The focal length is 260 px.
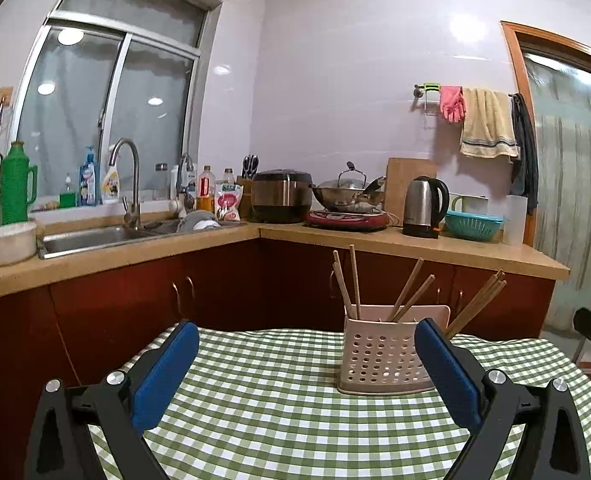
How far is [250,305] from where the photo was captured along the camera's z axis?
3.329ft

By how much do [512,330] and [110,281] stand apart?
1154 mm

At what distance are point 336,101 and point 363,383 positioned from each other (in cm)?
144.9

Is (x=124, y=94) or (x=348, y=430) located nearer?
(x=348, y=430)

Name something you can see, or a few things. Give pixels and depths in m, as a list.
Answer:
- L-shaped counter (413, 242): 0.775 m
- pale perforated utensil holder (377, 353): 0.360 m
- green checked tablecloth (299, 433): 0.291 m
- sink (95, 238): 0.750 m

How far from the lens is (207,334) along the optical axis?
1.824 ft

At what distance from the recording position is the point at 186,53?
123.7 cm

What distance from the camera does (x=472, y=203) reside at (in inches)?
35.68

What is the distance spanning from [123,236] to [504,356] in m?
1.224

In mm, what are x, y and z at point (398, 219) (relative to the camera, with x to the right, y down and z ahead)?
(504, -102, 1217)

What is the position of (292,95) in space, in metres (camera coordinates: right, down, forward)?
(-0.031, -0.934, 1.512)

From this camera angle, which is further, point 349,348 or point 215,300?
point 215,300

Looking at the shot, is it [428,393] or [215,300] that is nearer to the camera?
[428,393]

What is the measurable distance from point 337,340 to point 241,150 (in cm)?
145.4

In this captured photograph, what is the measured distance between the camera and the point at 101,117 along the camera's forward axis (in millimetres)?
927

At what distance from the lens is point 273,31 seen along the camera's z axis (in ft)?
4.979

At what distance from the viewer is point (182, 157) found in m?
1.158

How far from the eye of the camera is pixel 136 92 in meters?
1.121
